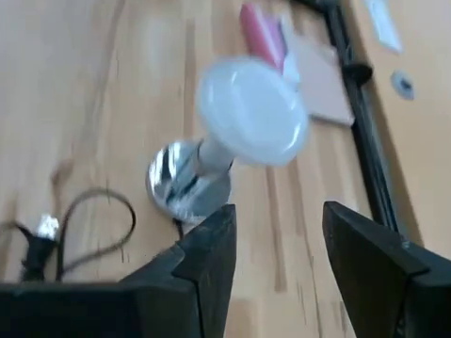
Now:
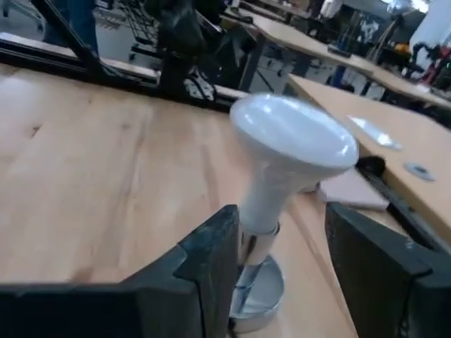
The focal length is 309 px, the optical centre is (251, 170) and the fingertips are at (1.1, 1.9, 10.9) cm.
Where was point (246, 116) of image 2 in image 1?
[210, 87]
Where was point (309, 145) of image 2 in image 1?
[257, 139]
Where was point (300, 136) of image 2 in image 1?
[252, 127]
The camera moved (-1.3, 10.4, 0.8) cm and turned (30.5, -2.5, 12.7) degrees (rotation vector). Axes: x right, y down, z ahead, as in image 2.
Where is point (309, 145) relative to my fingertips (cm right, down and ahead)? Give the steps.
In image 1: (257, 139)
Lens distortion: small
Corrected for the turn = (257, 139) rotated by (-30.5, 2.5, -12.7) degrees = (284, 309)
Parallax in y = 309 − 145 = 164 px
Pixels from centre = 309 − 170 = 139 px
Depth = (focal length × move down − pixels from centre × move ahead) / parallax = (309 × 10.4 − 139 × 0.8) / 164 = (3213.6 − 111.2) / 164 = 3102.4 / 164 = 18.9 cm
Right of the camera = (x − centre x) × depth / focal length = (309 − 251) × 18.9 / 309 = 3.5 cm
Down from the camera = (y − centre y) × depth / focal length = (145 − 170) × 18.9 / 309 = -1.5 cm
Offset = (right, down, depth) − fingertips = (3.5, -1.5, 18.9) − (1.1, 1.9, 10.9) = (2.4, -3.4, 8.0) cm
Between the fingers? no
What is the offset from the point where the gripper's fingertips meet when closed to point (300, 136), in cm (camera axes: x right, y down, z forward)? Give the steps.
In image 1: (252, 127)
Lens distortion: small
Corrected for the turn = (252, 127) rotated by (-30.5, 2.5, -12.7) degrees = (276, 296)
Parallax in y = 296 − 136 = 160 px
Pixels from centre = 296 − 170 = 126 px
Depth = (focal length × move down − pixels from centre × move ahead) / parallax = (309 × 10.4 − 126 × 0.8) / 160 = (3213.6 − 100.8) / 160 = 3112.8 / 160 = 19.5 cm
Right of the camera = (x − centre x) × depth / focal length = (300 − 251) × 19.5 / 309 = 3.1 cm
Down from the camera = (y − centre y) × depth / focal length = (136 − 170) × 19.5 / 309 = -2.1 cm
Offset = (right, down, depth) − fingertips = (3.1, -2.1, 19.5) − (1.1, 1.9, 10.9) = (2.0, -4.0, 8.6) cm
Between the fingers? no
